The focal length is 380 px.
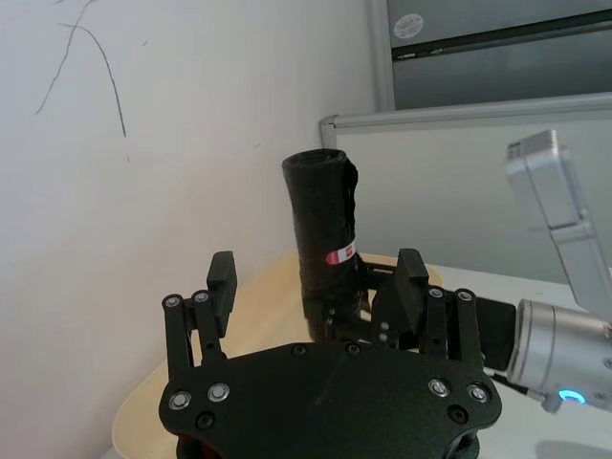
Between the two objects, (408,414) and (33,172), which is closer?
(408,414)

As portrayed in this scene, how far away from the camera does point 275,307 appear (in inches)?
23.09

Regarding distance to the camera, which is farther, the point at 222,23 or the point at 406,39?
the point at 406,39

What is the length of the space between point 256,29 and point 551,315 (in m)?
0.55

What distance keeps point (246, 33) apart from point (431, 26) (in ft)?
1.57

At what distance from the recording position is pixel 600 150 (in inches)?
22.15

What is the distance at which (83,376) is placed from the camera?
0.40 m

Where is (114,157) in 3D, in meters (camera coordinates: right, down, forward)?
(-0.209, -0.081, 0.410)

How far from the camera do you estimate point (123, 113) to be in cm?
41.2

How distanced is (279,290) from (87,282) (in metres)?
0.28

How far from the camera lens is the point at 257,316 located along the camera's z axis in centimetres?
56.5

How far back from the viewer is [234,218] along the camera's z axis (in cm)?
59.0

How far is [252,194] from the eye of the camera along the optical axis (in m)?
0.62

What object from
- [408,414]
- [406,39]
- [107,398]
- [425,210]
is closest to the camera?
[408,414]

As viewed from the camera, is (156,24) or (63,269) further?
(156,24)

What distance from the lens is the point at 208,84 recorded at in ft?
1.67

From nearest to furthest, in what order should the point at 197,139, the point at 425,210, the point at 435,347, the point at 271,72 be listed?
the point at 435,347, the point at 197,139, the point at 271,72, the point at 425,210

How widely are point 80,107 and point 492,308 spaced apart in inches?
16.31

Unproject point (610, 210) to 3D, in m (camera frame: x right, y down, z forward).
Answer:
(0.483, -0.032, 0.590)

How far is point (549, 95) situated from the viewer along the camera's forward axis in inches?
30.57

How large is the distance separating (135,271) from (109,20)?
0.27 metres

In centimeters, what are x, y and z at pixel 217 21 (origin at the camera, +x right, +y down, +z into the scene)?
(-11.8, -28.4, 50.7)

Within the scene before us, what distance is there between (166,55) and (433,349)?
17.96 inches
